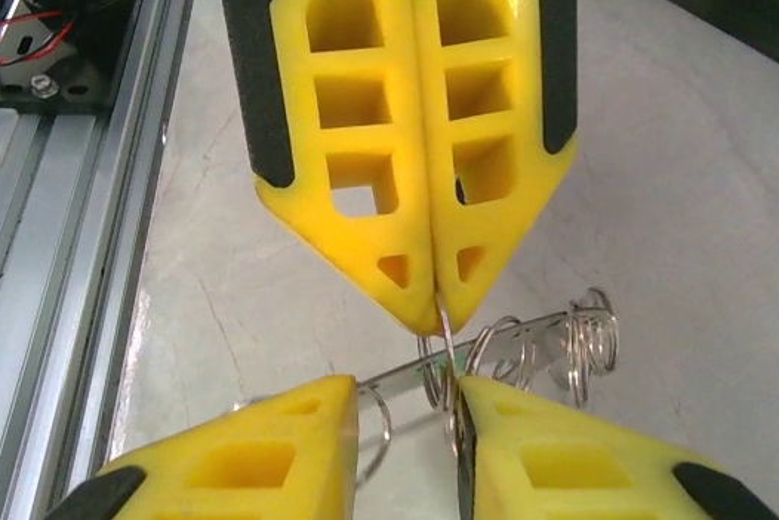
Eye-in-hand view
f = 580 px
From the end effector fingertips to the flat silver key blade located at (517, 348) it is 0.19m.
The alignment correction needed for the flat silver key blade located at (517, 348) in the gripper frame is 0.05m to the right and 0.12m down.
